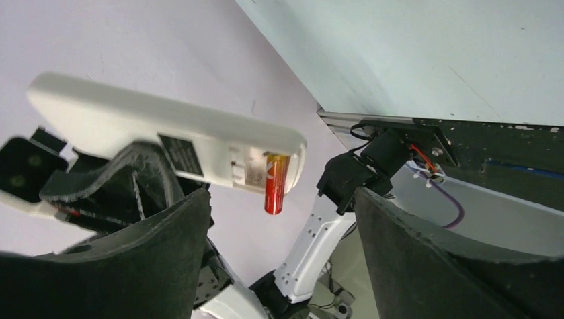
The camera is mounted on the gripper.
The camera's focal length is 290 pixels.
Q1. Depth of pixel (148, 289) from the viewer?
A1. 8.1 cm

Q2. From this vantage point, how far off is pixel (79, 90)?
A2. 13.0 cm

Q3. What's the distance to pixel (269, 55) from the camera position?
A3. 69.5 cm

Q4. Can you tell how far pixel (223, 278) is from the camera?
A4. 33.7 cm

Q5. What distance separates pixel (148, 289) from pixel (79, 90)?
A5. 9.9 cm

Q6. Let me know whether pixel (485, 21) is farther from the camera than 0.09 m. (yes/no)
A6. yes

